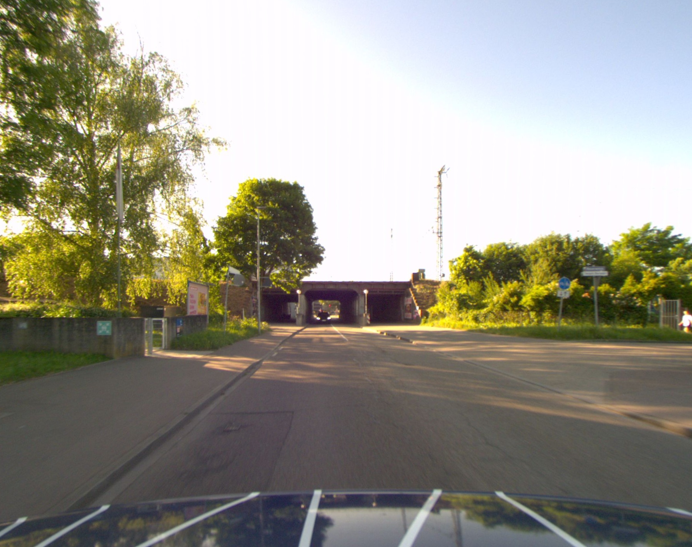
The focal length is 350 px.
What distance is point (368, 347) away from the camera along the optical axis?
16749 millimetres

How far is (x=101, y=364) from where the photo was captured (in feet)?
30.0

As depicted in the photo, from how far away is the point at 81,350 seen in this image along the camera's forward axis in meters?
9.35

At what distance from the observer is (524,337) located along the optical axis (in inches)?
764

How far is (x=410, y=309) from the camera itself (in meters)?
45.3

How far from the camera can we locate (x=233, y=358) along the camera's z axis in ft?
39.2

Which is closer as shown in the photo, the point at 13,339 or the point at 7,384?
the point at 7,384

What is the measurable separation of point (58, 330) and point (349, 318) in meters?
55.3

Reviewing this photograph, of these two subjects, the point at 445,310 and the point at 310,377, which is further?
the point at 445,310

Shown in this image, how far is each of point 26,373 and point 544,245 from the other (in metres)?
43.9

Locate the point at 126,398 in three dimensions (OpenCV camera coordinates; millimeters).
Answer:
(-4082, 2292, 6009)

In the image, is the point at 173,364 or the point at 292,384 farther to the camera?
the point at 173,364

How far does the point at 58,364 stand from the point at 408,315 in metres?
41.3

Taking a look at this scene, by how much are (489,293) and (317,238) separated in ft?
81.4

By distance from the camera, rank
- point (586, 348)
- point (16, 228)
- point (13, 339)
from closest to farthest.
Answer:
point (13, 339)
point (586, 348)
point (16, 228)

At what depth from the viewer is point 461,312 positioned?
32586mm

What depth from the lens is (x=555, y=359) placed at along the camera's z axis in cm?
1203

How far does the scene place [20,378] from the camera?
669 cm

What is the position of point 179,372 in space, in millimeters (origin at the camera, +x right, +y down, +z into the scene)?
(-4303, 2545, 8548)

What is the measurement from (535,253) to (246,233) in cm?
3163

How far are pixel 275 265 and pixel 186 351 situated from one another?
1603cm

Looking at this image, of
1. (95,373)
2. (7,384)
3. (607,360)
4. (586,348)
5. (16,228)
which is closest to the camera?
(7,384)

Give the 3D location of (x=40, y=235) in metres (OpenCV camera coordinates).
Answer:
(-15.97, -1.98, 17.47)
